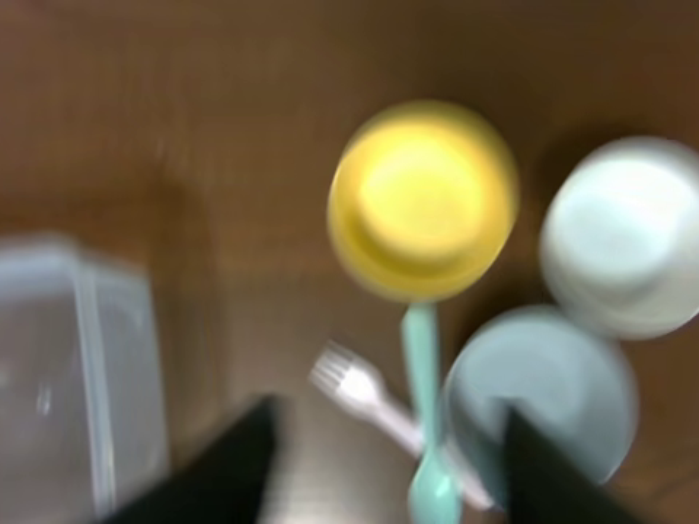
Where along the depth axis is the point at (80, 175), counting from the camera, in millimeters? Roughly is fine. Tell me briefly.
Maybe 373 millimeters.
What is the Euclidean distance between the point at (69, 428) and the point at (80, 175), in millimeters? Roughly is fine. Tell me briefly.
Roughly 188 millimeters in a straight line.
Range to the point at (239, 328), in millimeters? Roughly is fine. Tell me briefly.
Close to 355 millimeters.
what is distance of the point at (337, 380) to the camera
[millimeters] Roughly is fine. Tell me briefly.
The camera is 344 millimeters from the point at (337, 380).
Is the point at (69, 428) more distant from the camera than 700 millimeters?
No
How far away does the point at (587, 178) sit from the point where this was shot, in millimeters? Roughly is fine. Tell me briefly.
It's roughly 316 millimeters from the lens.
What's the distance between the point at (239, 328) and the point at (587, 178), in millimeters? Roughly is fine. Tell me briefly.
I get 271 millimeters.
